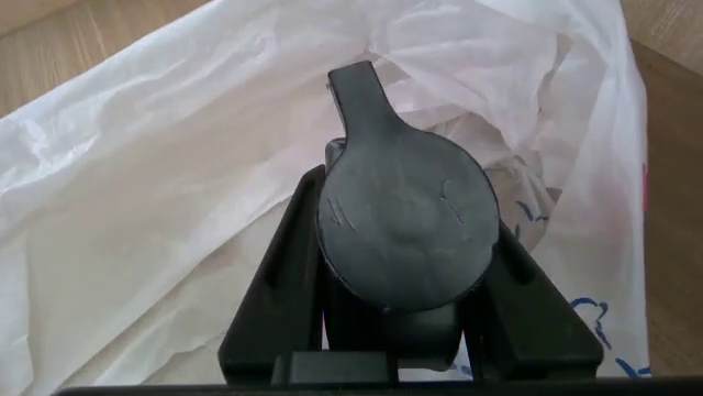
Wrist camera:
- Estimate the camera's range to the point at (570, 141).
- 152mm, roughly.
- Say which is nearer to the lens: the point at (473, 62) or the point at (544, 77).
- The point at (544, 77) is closer to the camera.
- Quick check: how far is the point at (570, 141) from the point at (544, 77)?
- They're about 30mm apart.
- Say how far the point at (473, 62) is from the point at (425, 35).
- Looks like 28mm.
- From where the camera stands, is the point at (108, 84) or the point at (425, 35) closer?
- That would be the point at (108, 84).
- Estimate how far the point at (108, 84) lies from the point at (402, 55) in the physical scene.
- ~141mm
